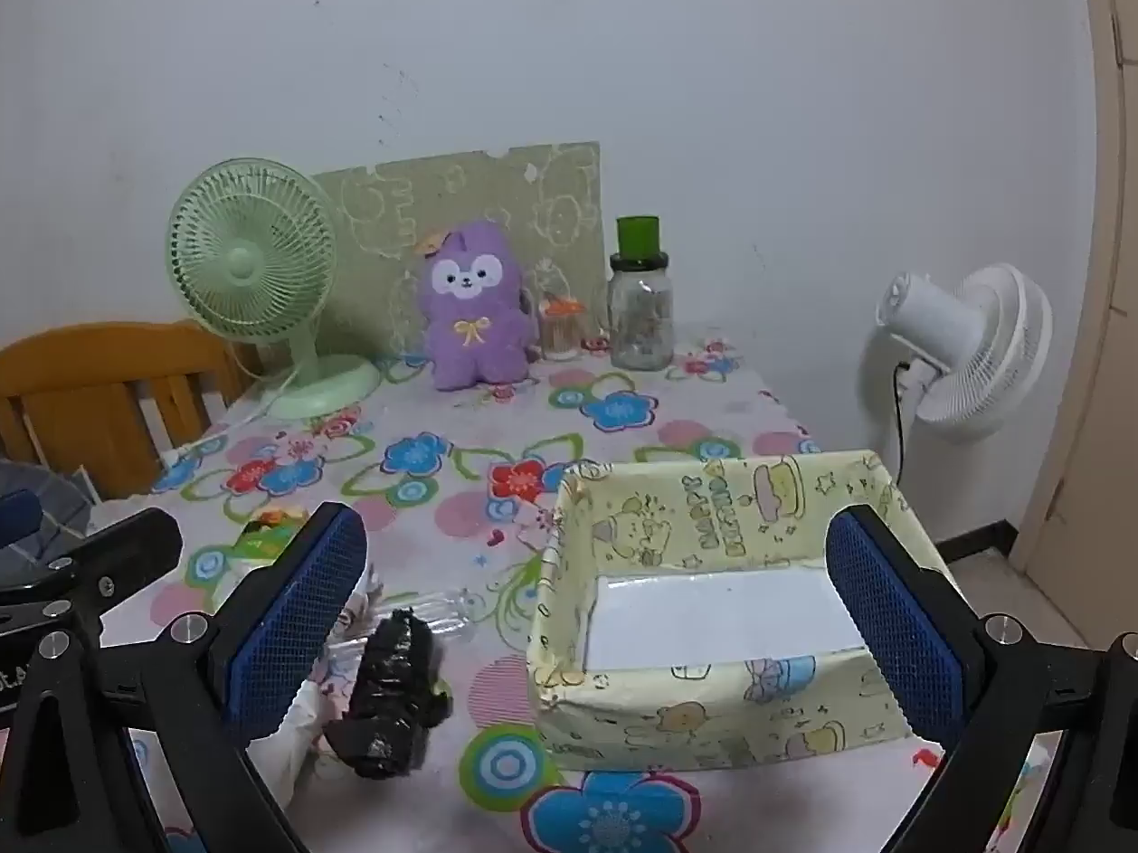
1. In this photo, which edge of the plush faces toward the green fan: left or right?
Left
2. To place a cup beside the plush on the side away from the green fan, should it go left or right of the plush in the image?
Right
